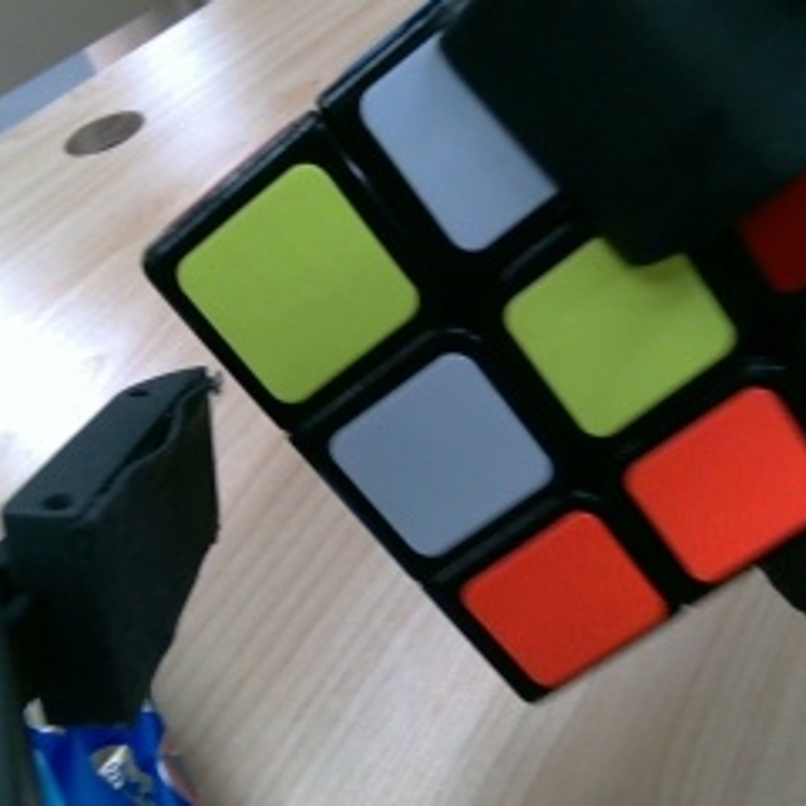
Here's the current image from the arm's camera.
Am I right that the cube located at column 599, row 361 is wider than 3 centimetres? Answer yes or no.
no

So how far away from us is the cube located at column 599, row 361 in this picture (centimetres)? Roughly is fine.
8 centimetres

